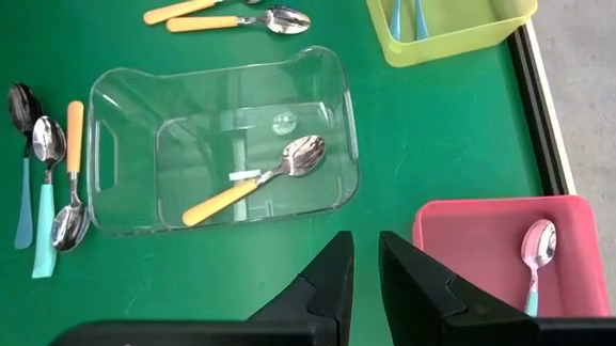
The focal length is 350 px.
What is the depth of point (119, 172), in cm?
36.6
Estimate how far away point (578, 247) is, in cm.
37.9
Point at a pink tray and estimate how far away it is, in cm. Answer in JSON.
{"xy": [468, 231], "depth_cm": 42.5}
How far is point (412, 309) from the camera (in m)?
0.076
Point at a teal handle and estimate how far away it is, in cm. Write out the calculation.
Position in the image: (46, 252)
Edges: (43, 277), (52, 187)
Apparent size = √((52 − 43)² + (277 − 187)²) = 90 px
True size ≈ 10.5 cm
Distance from the camera = focal length × true size / apparent size = 350 × 10.5 / 90 = 40.8 cm
